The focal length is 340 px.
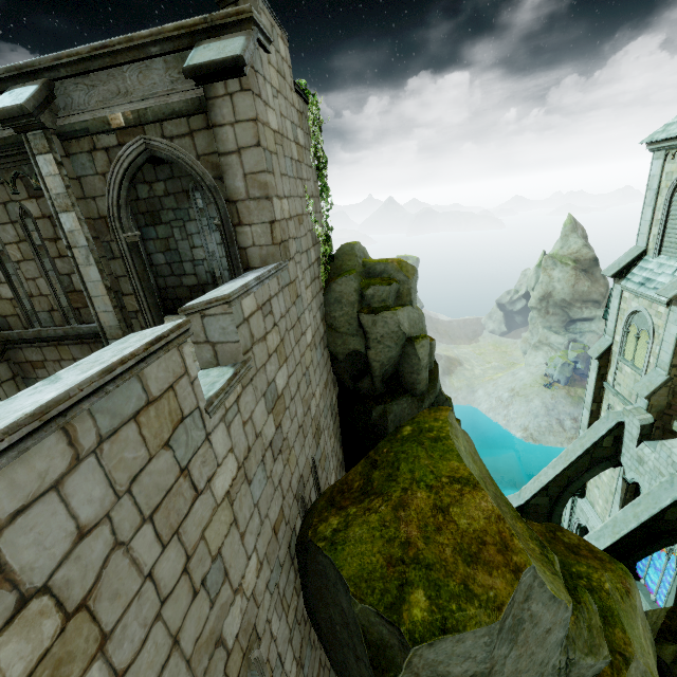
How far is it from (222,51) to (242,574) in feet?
21.8

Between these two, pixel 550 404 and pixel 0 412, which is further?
pixel 550 404

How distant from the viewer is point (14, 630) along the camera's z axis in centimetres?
159

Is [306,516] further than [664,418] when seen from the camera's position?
No

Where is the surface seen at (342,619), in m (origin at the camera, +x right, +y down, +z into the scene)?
(0.05, 3.61, 4.35)

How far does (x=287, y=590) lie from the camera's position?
5035mm

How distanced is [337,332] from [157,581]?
21.8 ft

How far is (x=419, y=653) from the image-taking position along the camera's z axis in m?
3.42

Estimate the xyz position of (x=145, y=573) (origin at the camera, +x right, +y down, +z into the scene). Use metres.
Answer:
(-1.36, 1.66, 2.39)

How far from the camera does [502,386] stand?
67.3 m

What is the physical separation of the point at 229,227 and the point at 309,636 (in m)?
7.27

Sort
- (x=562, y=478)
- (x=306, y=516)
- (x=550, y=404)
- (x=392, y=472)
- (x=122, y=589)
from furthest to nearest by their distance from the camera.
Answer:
1. (x=550, y=404)
2. (x=562, y=478)
3. (x=306, y=516)
4. (x=392, y=472)
5. (x=122, y=589)

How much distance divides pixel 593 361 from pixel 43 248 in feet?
82.6

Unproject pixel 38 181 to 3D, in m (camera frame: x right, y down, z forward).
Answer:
(-5.60, -2.93, 6.32)

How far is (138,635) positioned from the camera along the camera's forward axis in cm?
230

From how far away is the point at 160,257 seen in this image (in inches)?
388

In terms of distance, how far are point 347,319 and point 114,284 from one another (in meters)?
5.05

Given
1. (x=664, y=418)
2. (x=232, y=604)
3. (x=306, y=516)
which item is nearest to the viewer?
(x=232, y=604)

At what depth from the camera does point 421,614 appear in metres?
3.56

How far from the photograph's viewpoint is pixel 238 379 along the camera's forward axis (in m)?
3.92

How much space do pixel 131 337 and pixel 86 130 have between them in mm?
4939

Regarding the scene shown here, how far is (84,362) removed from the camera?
8.34ft

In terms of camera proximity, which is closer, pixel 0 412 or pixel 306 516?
pixel 0 412
